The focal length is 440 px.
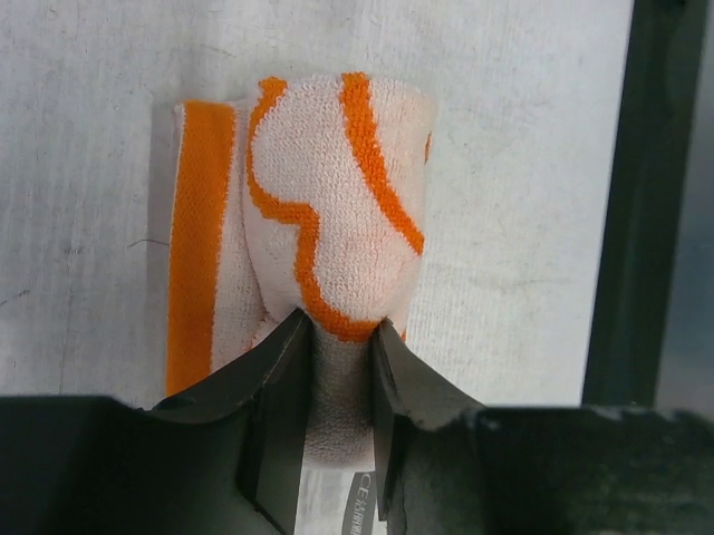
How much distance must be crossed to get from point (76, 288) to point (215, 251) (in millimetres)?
42

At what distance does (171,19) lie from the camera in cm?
13.7

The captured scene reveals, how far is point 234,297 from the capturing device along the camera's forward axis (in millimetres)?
141

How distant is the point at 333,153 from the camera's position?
116 mm

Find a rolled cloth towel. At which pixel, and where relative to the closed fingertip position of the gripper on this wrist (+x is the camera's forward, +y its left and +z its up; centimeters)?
[325,201], offset (-3.1, 0.3, 3.6)

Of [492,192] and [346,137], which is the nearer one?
[346,137]

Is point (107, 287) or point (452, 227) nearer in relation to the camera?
point (107, 287)

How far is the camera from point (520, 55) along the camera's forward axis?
0.239 meters

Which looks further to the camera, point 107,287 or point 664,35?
point 664,35

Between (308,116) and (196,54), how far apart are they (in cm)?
5.7

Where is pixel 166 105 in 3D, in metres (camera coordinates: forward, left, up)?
(0.139, 0.060, 0.053)

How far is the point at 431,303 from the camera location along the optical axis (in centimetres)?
21.6

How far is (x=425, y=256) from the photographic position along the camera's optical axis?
0.211 meters

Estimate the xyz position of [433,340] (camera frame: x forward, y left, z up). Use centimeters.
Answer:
(22.0, -3.9, -3.4)

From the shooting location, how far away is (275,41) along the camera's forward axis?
0.158 m

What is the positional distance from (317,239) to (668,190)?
37.8 centimetres

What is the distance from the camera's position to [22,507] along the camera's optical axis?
29 mm

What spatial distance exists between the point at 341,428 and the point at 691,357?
467 mm
